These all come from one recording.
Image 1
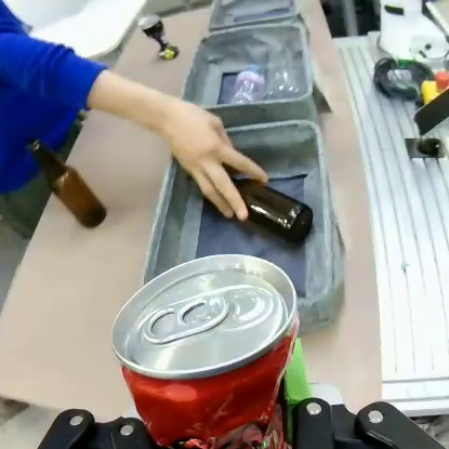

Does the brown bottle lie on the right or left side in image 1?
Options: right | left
left
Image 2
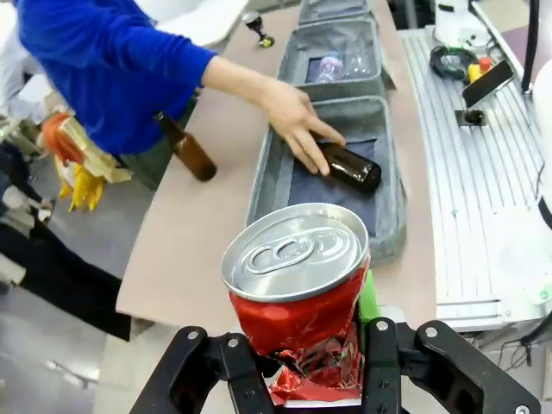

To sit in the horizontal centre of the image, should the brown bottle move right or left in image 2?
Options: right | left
right
